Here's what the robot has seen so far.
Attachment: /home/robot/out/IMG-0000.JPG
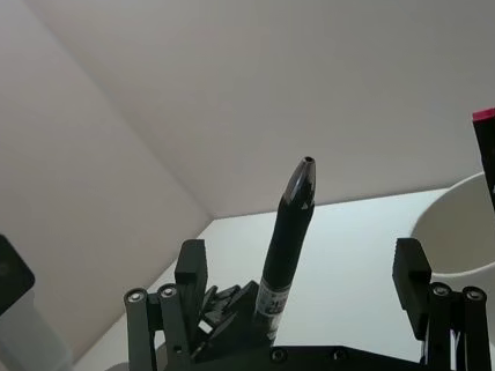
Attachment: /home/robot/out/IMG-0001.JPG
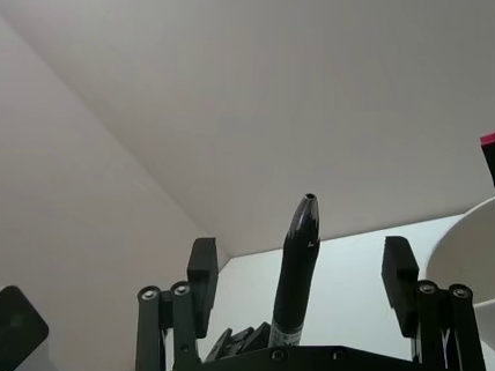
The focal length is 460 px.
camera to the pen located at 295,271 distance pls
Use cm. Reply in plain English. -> I'd estimate 15.3 cm.
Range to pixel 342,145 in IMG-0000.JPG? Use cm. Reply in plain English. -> The camera is 58.7 cm from pixel 342,145 in IMG-0000.JPG.
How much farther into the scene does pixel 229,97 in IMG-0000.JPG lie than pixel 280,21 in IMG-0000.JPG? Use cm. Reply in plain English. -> Around 17.6 cm, I think.
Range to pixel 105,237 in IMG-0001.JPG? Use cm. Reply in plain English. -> That's 93.4 cm.
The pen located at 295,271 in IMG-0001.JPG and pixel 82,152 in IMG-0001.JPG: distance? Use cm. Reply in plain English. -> Just about 87.1 cm.
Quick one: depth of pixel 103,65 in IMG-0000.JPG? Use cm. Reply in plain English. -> Around 88.0 cm.
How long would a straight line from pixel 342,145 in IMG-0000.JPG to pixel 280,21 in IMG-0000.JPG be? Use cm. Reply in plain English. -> Estimated: 18.0 cm.
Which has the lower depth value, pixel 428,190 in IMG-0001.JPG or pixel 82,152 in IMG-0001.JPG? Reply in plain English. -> Pixel 428,190 in IMG-0001.JPG, I think.
